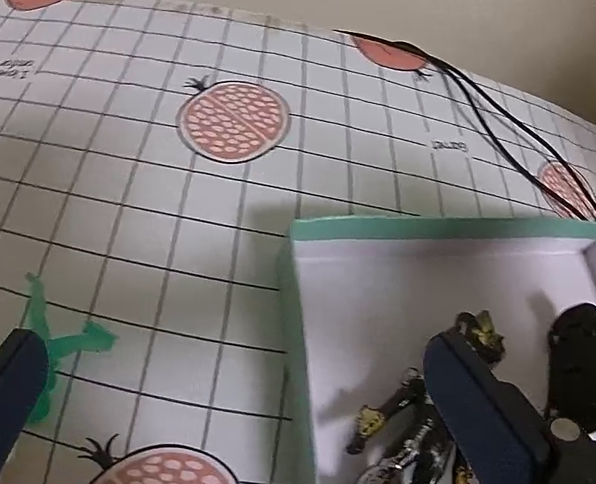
Operator: I want to know how far the spot at pixel (481, 467) is from the camera. Give it in centimeters.
Robot: Maybe 8.1 centimeters.
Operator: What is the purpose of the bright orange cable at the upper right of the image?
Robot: The cable is black, not orange.
Operator: Tell me whether the gridded pomegranate tablecloth at (160, 216) is closer to the camera than the spot at pixel (470, 357).
Robot: no
Operator: Is the spot at pixel (177, 155) set back farther from the camera than the spot at pixel (406, 110)?
Robot: no
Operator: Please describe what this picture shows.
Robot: The picture shows two dark gripper fingers above a white gridded surface printed with fruit, on which there are a small green object, a black cable and an open box with a green rim that holds several dark items.
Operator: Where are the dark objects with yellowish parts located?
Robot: Inside the open box.
Operator: What's the distance to the spot at pixel (451, 56) from the camera position (centimeters)?
Robot: I'd estimate 39.3 centimeters.
